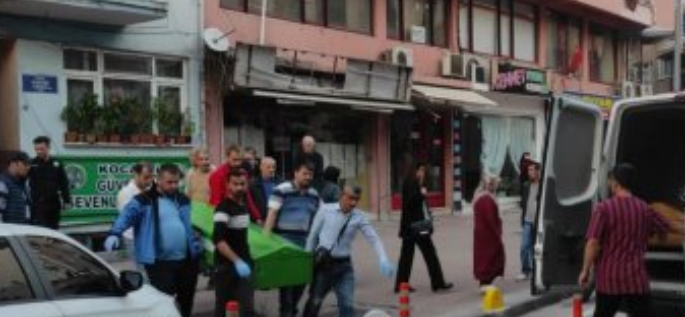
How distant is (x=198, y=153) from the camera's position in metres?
12.6

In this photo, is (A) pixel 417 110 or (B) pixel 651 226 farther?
(A) pixel 417 110

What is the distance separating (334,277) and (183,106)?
1030 centimetres

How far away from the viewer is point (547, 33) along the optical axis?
29.5 metres

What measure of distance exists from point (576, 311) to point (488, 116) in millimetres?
17328

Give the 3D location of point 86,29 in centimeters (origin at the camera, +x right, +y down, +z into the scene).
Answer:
(-414, -209, 1725)

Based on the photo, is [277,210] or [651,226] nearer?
[651,226]

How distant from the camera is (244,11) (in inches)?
791

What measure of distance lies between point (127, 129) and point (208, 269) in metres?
7.11

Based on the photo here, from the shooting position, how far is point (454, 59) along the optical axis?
24.8 meters

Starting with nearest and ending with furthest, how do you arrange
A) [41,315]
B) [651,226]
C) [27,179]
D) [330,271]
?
[41,315] < [651,226] < [330,271] < [27,179]

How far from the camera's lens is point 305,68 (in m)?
20.5

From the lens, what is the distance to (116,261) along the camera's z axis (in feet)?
52.1

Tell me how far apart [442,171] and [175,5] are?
928 centimetres

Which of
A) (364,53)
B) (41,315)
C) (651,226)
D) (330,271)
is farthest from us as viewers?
(364,53)

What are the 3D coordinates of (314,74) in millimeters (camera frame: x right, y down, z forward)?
(-553, -1700, 20687)

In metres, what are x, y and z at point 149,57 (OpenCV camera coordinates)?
(-3.35, -1.75, 18.38)

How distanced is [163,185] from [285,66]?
11024 mm

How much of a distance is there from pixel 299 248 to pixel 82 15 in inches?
323

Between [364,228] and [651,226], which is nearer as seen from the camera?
[651,226]

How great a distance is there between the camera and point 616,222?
7.38 meters

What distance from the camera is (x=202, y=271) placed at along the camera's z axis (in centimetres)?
1120

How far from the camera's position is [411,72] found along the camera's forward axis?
2285 centimetres
